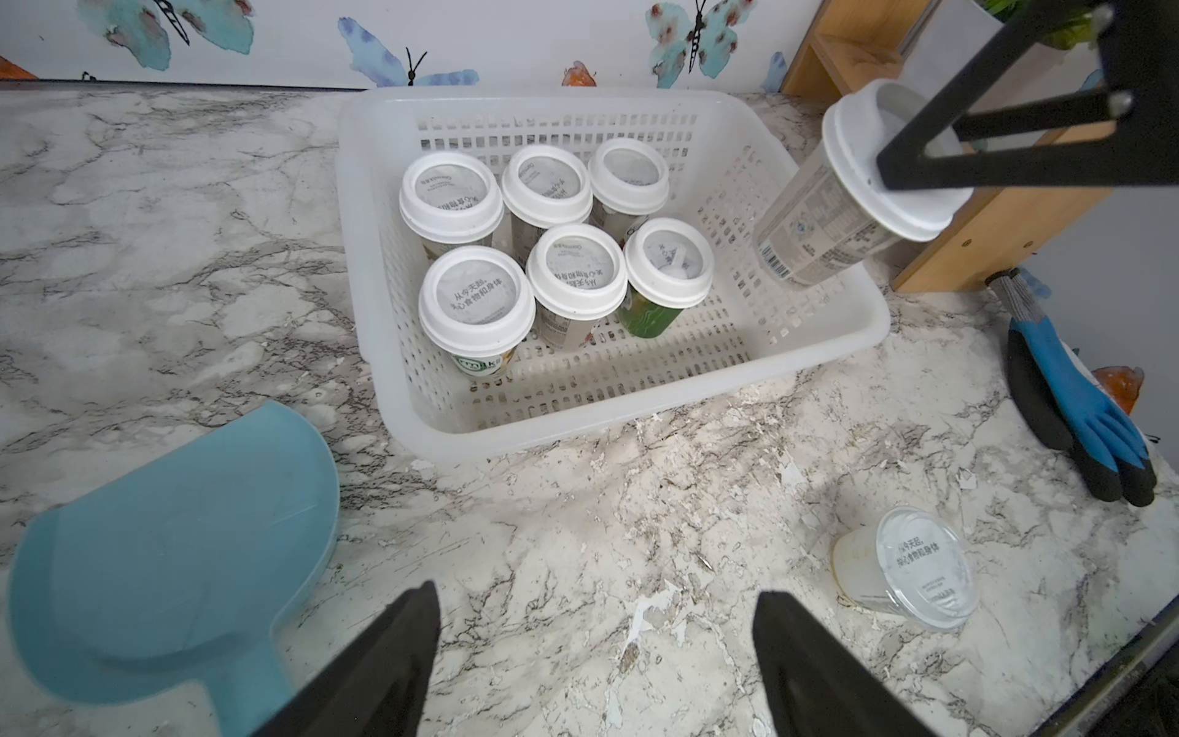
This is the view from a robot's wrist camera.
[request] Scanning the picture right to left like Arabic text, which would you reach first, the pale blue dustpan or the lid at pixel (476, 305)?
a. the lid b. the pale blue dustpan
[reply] a. the lid
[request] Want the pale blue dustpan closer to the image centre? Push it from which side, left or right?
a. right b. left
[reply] b. left
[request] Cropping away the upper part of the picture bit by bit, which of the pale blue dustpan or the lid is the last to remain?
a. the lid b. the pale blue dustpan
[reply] b. the pale blue dustpan
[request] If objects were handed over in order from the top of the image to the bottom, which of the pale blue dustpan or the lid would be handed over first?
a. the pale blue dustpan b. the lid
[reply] b. the lid
